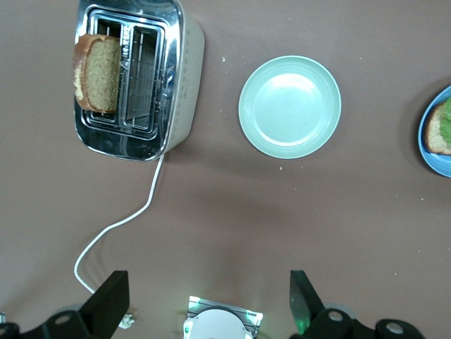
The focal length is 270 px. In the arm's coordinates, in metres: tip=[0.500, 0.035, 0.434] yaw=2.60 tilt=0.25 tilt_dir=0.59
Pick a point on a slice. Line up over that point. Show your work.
Slice: pixel (97, 51)
Where the gripper would land: (245, 137)
Offset right in the image: about -0.187 m
Offset up in the image: about 0.155 m
Image right, in the arm's axes = (cos(yaw), sin(yaw)) = (cos(2.60), sin(2.60)) = (-0.857, 0.516)
Image up, in the arm's axes = (-sin(yaw), cos(yaw)) = (-0.516, -0.857)
Move = offset right * image right + offset up * image up = -0.187 * (-0.857, 0.516) + 0.155 * (-0.516, -0.857) = (0.080, -0.229) m
Goal = tip + move = (0.500, 0.035) + (0.080, -0.229) = (0.580, -0.194) m
Distance to move = sqrt(0.080^2 + (-0.229)^2) = 0.243 m
Already lined up (within 0.02 m)? 0.243 >= 0.02, so no
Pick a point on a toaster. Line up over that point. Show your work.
Toaster: pixel (162, 40)
Where the gripper would land: (245, 137)
Offset right in the image: about -0.105 m
Offset up in the image: about 0.168 m
Image right, in the arm's axes = (cos(yaw), sin(yaw)) = (cos(2.60), sin(2.60)) = (-0.857, 0.516)
Image up, in the arm's axes = (-sin(yaw), cos(yaw)) = (-0.516, -0.857)
Move = offset right * image right + offset up * image up = -0.105 * (-0.857, 0.516) + 0.168 * (-0.516, -0.857) = (0.003, -0.198) m
Goal = tip + move = (0.500, 0.035) + (0.003, -0.198) = (0.503, -0.163) m
Distance to move = sqrt(0.003^2 + (-0.198)^2) = 0.198 m
Already lined up (within 0.02 m)? 0.198 >= 0.02, so no
